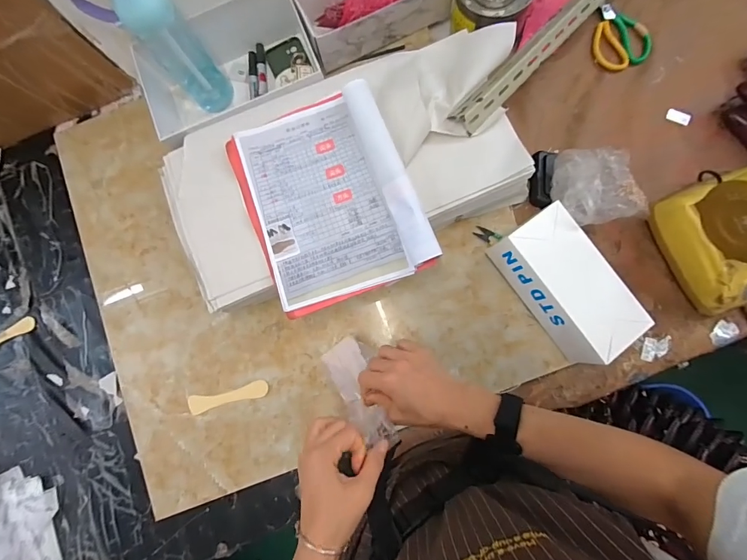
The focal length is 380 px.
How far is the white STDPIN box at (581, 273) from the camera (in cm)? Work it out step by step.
Opposite edges: (520, 226), (620, 354)
True span parallel to the image plane: about 26.5 cm
Span in pixels = sqrt((620 - 520)^2 + (354 - 226)^2) = 162 px
Depth = focal length * true span / span in pixels = 380 * 26.5 / 162 = 62.2 cm
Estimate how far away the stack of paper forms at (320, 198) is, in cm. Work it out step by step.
Opposite edges: (288, 114), (367, 291)
True span parallel to the image plane: about 30.1 cm
Span in pixels = sqrt((367 - 288)^2 + (291 - 114)^2) = 194 px
Depth = focal length * true span / span in pixels = 380 * 30.1 / 194 = 59.0 cm
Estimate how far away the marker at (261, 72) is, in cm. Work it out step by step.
Opposite edges: (260, 42), (263, 94)
True span parallel to the image plane: about 10.4 cm
Span in pixels = sqrt((263 - 260)^2 + (94 - 42)^2) = 52 px
Depth = focal length * true span / span in pixels = 380 * 10.4 / 52 = 76.0 cm
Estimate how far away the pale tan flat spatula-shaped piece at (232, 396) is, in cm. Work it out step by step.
Opposite edges: (188, 407), (268, 387)
True span parallel to the image plane: about 15.1 cm
Span in pixels = sqrt((268 - 188)^2 + (407 - 387)^2) = 82 px
Depth = focal length * true span / span in pixels = 380 * 15.1 / 82 = 70.0 cm
